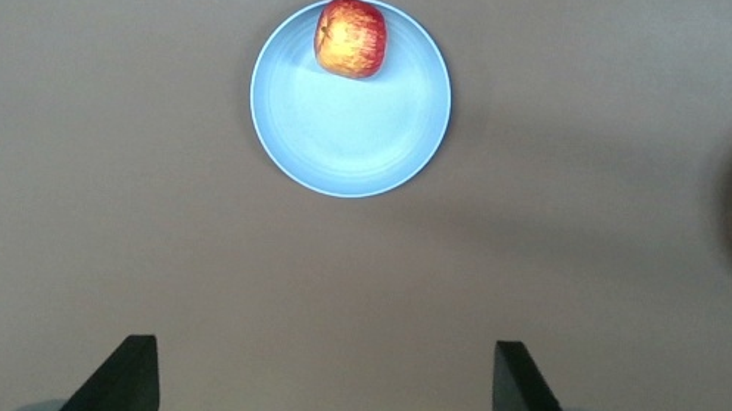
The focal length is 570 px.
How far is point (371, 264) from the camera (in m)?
0.636
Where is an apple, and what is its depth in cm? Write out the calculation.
Position in the image: (349, 39)
Endpoints: (343, 75), (360, 0)
Size in the image = sqrt((360 - 343)^2 + (75 - 0)^2) = 77 px
Physical size: about 7.0 cm
Distance = focal length * physical size / size in the image = 570 * 7.0 / 77 = 51.8 cm
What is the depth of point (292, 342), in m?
0.660
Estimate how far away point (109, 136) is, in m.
0.616
